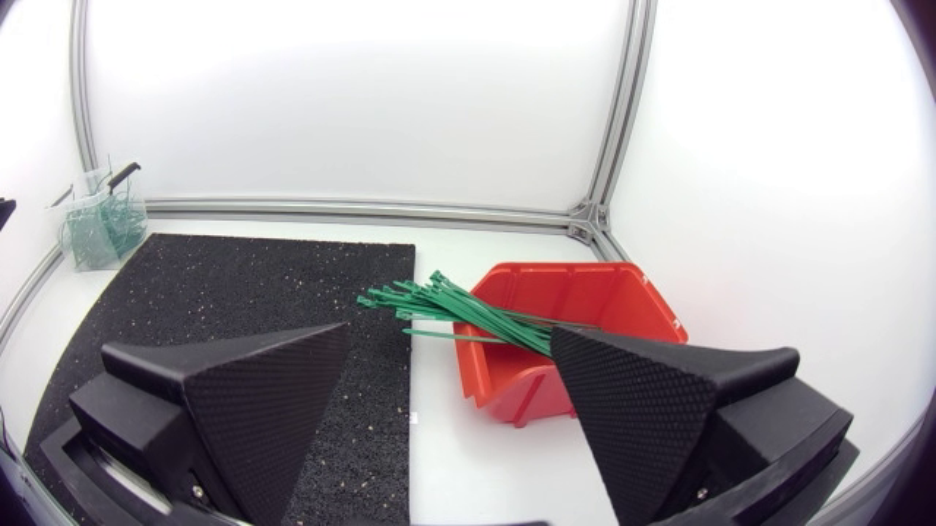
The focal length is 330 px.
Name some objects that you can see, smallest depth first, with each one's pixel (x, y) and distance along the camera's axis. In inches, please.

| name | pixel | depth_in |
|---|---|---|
| red plastic bin | [516, 385] | 10.3 |
| black rubber mat | [176, 288] | 15.7 |

